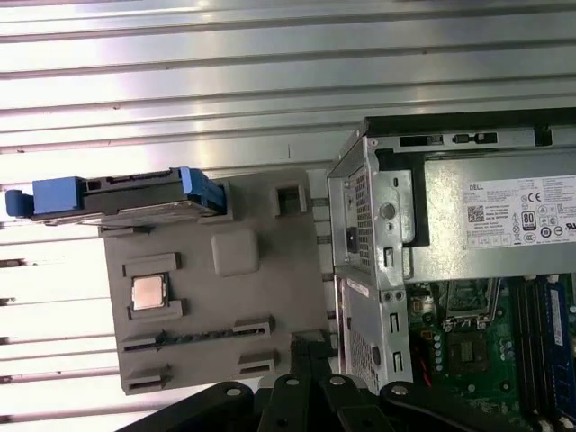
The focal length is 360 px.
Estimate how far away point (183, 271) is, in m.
0.364
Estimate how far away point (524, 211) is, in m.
0.223
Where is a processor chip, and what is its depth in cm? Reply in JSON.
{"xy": [148, 292], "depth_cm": 35.5}
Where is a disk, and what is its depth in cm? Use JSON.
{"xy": [118, 197], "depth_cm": 22.2}
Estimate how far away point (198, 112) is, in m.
0.381
